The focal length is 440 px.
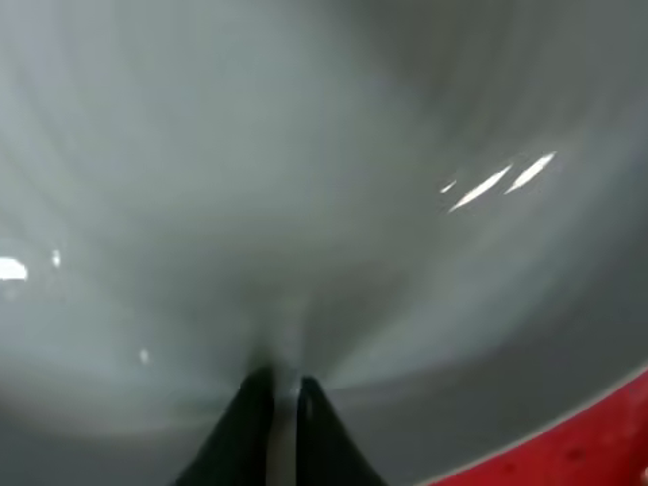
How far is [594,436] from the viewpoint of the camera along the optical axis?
15.1cm

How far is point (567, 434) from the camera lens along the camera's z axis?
0.483 ft

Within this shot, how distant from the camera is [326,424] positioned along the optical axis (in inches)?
2.77

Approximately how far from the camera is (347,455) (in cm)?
6.1

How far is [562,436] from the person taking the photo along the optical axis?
147mm

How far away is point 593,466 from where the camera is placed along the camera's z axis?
161mm

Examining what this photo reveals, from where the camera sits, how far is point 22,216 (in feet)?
0.27

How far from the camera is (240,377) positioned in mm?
104

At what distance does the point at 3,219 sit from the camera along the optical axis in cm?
8.1
